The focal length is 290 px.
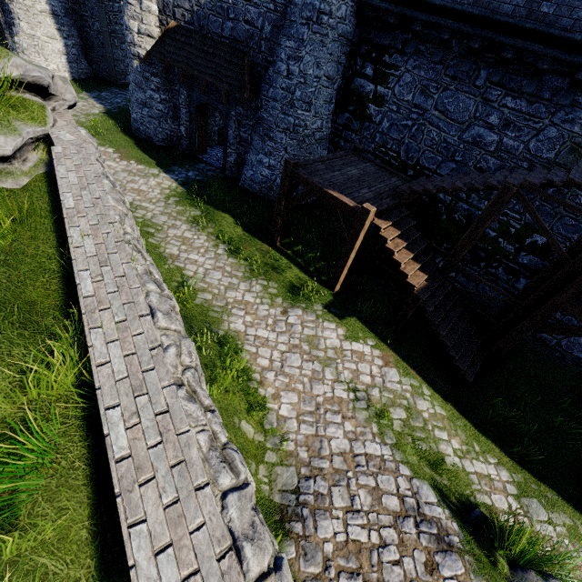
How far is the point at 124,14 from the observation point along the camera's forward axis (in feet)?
43.6

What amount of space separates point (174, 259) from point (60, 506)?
8341 millimetres

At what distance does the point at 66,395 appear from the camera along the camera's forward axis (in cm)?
244

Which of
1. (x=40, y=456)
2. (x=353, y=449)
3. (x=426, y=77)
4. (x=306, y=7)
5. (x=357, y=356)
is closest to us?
(x=40, y=456)

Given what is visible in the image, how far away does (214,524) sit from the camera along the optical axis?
175 centimetres

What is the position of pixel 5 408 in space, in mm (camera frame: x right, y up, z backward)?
(-2089, -863, -2133)

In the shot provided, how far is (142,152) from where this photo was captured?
15.0 metres

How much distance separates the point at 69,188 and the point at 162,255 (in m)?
5.99

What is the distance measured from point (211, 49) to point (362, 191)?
9339 millimetres

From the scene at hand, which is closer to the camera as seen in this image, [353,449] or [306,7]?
[353,449]

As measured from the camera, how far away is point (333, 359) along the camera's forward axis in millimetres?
8055

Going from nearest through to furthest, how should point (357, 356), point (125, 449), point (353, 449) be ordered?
point (125, 449) < point (353, 449) < point (357, 356)

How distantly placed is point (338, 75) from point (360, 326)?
958 cm

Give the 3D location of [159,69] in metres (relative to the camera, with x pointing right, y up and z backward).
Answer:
(-6.40, 10.78, -14.17)

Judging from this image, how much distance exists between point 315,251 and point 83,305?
30.6 feet

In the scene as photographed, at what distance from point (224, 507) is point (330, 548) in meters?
3.45

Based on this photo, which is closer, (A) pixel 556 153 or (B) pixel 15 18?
(A) pixel 556 153

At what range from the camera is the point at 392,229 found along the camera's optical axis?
27.8ft

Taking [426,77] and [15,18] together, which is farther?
[15,18]

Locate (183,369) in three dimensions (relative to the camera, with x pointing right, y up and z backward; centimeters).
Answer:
(-138, -101, -373)

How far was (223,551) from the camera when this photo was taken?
5.49ft

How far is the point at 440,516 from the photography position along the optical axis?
17.8 ft

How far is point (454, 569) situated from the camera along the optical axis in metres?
4.80
